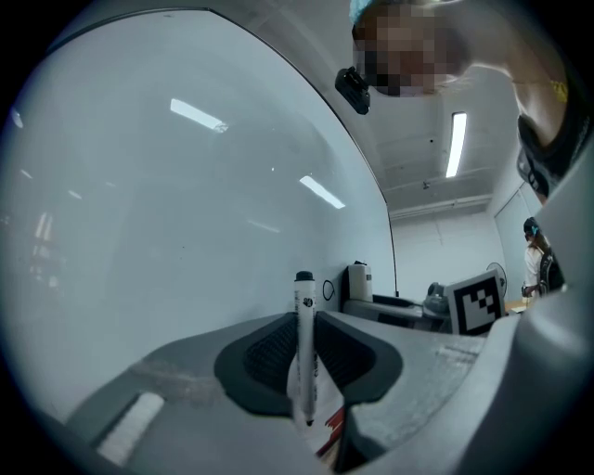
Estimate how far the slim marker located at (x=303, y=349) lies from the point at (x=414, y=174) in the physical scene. As the crow flies, the point at (x=414, y=174) to the slim marker located at (x=303, y=349) is 342.0 cm.
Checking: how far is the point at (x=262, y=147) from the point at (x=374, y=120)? Going straight from the point at (x=262, y=147) to the point at (x=374, y=120) covers 256.7 cm.
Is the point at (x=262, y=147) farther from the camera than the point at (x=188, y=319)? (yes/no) yes
